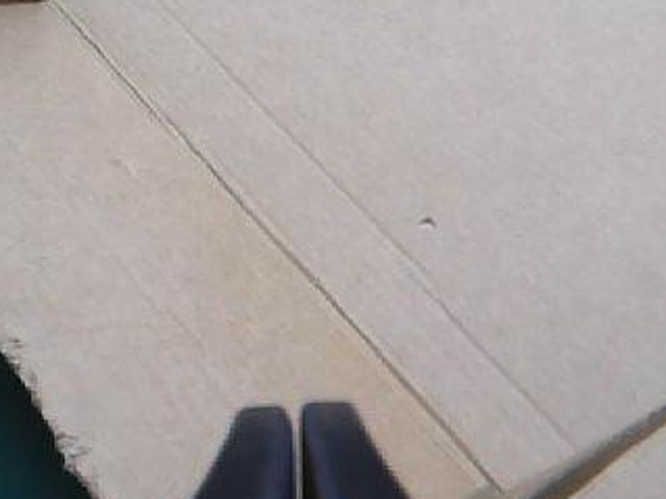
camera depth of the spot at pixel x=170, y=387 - 26.7 centimeters
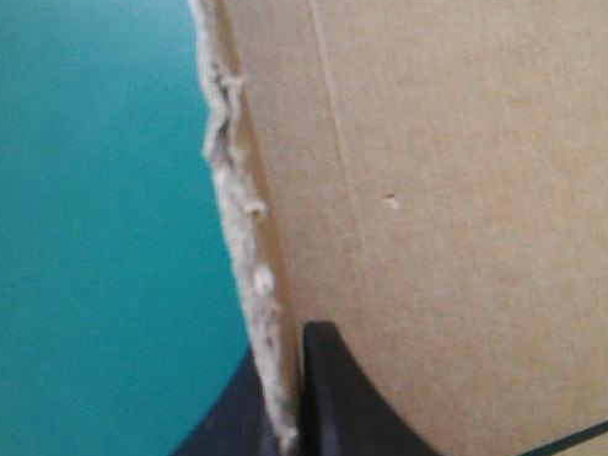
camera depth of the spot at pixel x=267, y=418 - 8.4 centimeters
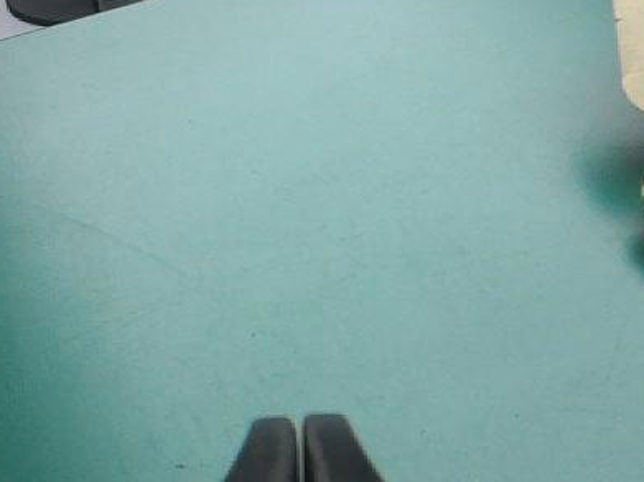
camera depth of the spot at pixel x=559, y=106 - 50.9 centimeters
